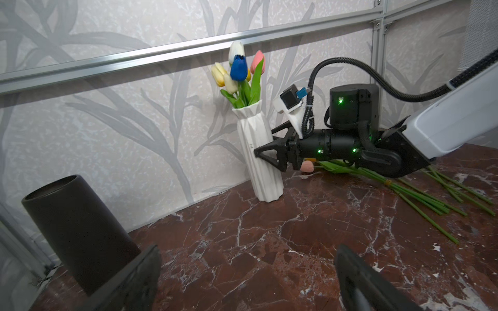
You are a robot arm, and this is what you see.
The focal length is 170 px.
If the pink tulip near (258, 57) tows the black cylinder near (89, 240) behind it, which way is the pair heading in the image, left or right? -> Right
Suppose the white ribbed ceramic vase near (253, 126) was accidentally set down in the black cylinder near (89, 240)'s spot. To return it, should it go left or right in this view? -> Right
